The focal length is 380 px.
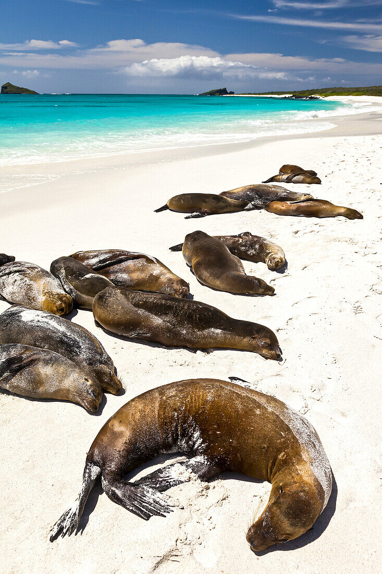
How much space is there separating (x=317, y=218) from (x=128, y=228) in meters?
3.29

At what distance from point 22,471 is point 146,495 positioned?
0.82 m

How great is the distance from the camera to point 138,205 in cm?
748

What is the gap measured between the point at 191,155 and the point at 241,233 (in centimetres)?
723

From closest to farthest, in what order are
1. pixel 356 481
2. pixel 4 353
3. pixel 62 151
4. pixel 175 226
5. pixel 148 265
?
pixel 356 481, pixel 4 353, pixel 148 265, pixel 175 226, pixel 62 151

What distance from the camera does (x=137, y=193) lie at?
8195mm

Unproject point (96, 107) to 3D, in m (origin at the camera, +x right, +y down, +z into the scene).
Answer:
(-11.35, -21.60, 45.47)

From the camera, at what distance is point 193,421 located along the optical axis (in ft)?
8.14

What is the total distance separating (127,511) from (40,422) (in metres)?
0.96

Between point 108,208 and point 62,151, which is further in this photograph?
point 62,151

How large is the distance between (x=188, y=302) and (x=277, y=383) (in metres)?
1.19

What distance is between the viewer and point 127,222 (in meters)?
6.55

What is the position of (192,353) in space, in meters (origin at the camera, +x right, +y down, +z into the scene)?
(0.01, 0.60, 3.43)

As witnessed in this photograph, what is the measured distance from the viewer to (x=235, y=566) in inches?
75.9

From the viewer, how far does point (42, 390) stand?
2922 mm

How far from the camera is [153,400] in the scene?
2588 mm

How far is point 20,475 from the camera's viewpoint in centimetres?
238

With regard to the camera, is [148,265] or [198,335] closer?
[198,335]

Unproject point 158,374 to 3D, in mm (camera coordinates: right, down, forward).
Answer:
(-271, 731, 3166)

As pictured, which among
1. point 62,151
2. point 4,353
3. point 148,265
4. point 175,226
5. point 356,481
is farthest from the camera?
point 62,151

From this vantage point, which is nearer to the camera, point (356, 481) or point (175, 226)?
point (356, 481)

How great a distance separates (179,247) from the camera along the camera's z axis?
5566 mm

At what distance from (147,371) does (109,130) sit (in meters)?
18.3
